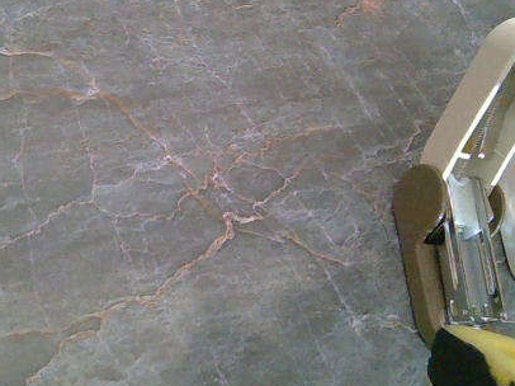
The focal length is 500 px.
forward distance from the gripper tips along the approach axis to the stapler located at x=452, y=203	8 cm.
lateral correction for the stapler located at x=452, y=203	Right.
